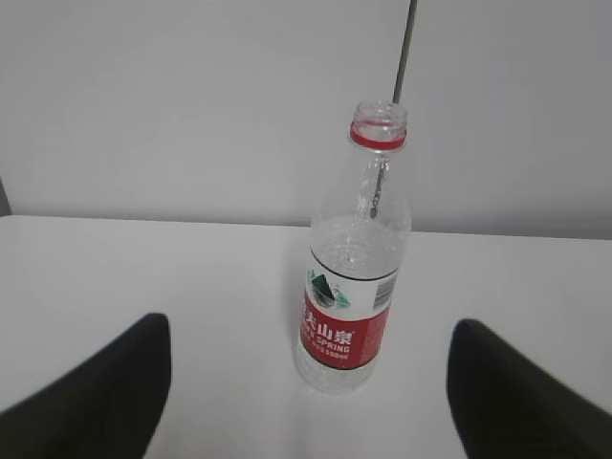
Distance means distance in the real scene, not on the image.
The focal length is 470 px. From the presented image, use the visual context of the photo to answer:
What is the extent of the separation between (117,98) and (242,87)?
12.4 centimetres

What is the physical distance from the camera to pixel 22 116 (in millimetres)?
475

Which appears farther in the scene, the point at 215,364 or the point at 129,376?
the point at 215,364

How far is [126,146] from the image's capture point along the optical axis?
49.9 centimetres

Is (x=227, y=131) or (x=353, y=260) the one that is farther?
(x=227, y=131)

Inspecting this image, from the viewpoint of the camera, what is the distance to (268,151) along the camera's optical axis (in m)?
0.510

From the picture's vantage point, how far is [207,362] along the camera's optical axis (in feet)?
1.232

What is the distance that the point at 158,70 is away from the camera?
456 millimetres

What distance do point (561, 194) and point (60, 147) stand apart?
0.568 m

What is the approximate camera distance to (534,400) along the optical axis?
0.271ft

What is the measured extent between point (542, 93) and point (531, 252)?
0.564 ft

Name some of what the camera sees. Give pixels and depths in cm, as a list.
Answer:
- bottle (356,259): 28.5 cm

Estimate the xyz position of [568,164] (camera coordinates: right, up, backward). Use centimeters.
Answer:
(30.1, 5.6, -54.4)

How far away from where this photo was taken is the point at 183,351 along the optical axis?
384 mm

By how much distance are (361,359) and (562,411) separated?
263 millimetres

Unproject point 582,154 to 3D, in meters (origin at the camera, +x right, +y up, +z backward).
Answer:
(0.313, 0.067, -0.537)

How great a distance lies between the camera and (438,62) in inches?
18.25

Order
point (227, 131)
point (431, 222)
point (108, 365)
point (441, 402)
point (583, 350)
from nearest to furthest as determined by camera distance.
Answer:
point (108, 365) → point (441, 402) → point (583, 350) → point (227, 131) → point (431, 222)
